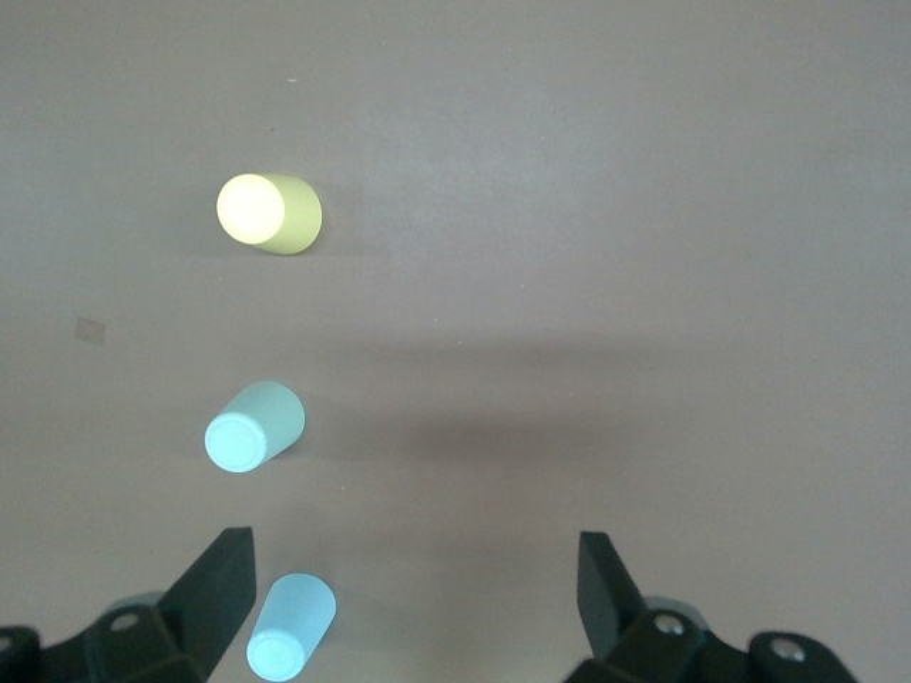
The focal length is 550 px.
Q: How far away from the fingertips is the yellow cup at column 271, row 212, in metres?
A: Close to 0.358m.
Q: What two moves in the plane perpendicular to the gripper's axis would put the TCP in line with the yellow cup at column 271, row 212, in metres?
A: Go 0.139m left and 0.133m up.
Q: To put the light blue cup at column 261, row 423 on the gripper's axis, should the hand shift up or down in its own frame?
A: It's down in the gripper's frame.
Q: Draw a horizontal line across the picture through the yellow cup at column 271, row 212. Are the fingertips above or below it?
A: The fingertips appear below the yellow cup at column 271, row 212 in the picture.
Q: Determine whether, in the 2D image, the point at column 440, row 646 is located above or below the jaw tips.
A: The point at column 440, row 646 appears below the jaw tips in the 2D image.
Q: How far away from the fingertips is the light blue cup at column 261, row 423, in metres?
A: Close to 0.363m.
